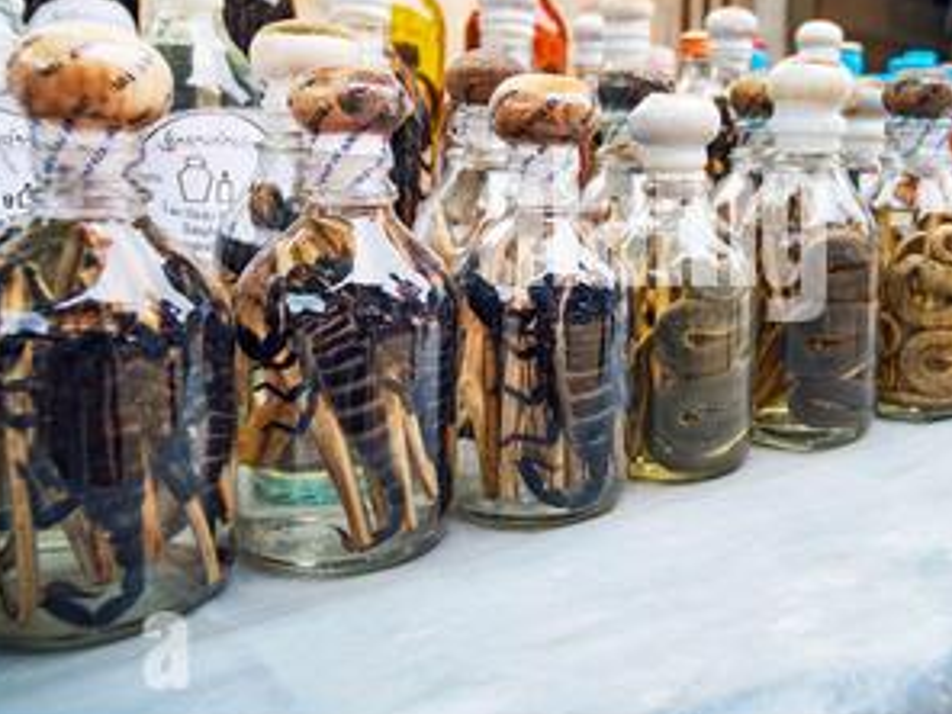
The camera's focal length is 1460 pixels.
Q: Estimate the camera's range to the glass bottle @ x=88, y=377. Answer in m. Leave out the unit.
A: 0.362
